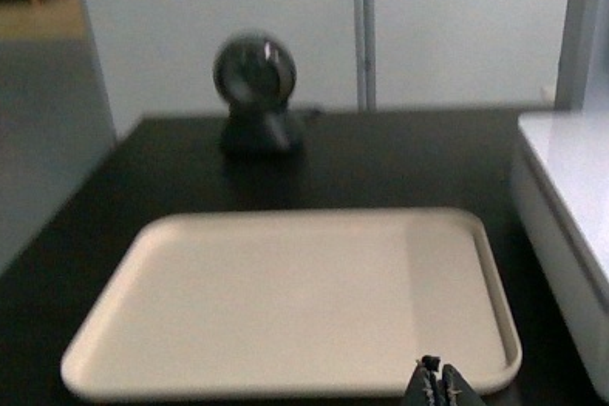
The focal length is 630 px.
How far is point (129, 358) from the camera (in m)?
0.425
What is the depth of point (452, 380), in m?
0.094
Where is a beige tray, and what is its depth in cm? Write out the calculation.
Location: (306, 301)
Opposite edges: (93, 309), (504, 299)
Apparent span = √((504 − 93)² + (309 − 299)²) = 411 px
Real span ≈ 30.1 cm
Depth = focal length × real span ÷ apparent span = 630 × 30.1 ÷ 411 = 46.1 cm
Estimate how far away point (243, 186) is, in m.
0.657
